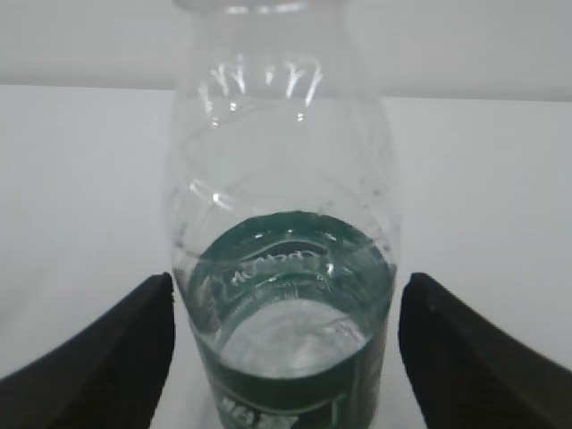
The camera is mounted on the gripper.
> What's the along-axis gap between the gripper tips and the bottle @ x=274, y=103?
Approximately 0.296m.
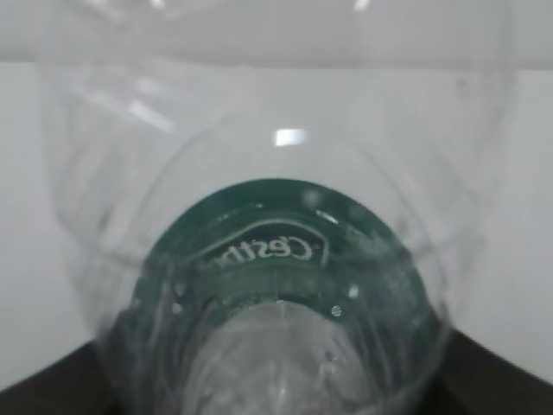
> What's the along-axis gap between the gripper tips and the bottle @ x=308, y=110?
Approximately 0.207m.
